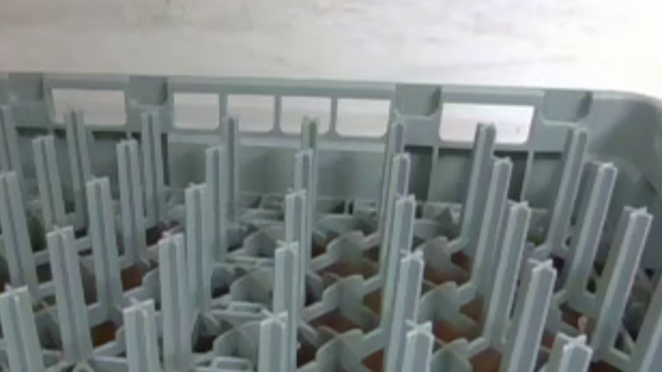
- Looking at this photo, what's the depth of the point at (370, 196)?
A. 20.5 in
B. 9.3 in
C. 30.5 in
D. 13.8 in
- A
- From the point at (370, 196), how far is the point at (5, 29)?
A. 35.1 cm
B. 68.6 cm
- A
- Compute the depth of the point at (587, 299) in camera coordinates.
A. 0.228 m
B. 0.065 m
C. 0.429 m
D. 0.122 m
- C
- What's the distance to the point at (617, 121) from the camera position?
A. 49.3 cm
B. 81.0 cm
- A
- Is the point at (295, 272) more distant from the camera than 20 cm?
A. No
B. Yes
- B
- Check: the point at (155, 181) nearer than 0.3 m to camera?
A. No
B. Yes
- A
